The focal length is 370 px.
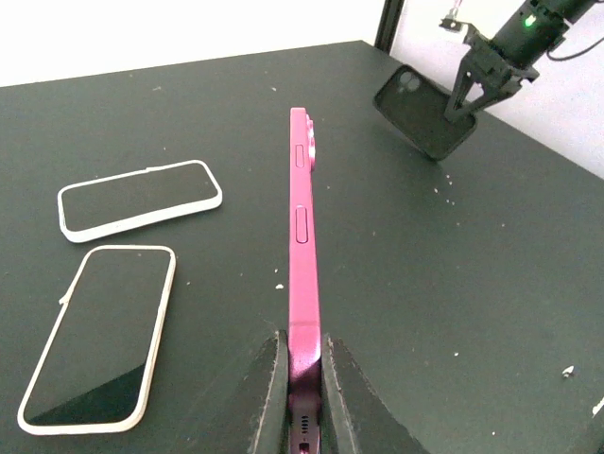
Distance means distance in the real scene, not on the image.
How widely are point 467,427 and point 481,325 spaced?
0.309 ft

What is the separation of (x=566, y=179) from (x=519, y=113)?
0.197 meters

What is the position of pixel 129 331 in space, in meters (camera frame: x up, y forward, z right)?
(-0.080, 0.281, -0.131)

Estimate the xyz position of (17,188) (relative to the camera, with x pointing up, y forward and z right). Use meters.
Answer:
(0.040, 0.379, -0.294)

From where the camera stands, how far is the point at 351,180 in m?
0.456

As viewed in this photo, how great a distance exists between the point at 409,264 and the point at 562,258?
0.182 metres

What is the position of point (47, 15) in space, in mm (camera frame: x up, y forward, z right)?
(285, 496, -343)

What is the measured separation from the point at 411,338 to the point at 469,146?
355 millimetres

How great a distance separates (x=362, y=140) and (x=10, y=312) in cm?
43.5

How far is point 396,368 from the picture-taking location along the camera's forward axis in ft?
0.959

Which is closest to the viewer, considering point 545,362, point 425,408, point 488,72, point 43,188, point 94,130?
point 425,408

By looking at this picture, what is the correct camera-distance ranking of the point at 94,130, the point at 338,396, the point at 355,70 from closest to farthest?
1. the point at 338,396
2. the point at 94,130
3. the point at 355,70

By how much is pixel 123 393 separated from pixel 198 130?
34.2 centimetres

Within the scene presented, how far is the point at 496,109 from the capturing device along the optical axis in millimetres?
692

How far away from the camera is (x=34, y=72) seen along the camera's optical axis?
0.527 m

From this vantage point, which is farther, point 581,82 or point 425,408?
point 581,82

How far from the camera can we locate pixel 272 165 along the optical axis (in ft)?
1.498

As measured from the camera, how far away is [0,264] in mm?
314

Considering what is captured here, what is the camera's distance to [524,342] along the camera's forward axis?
32.3 centimetres

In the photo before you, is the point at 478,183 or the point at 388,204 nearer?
the point at 388,204

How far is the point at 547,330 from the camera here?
335 mm

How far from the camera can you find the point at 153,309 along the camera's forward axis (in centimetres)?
29.4

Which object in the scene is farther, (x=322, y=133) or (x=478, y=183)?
(x=322, y=133)
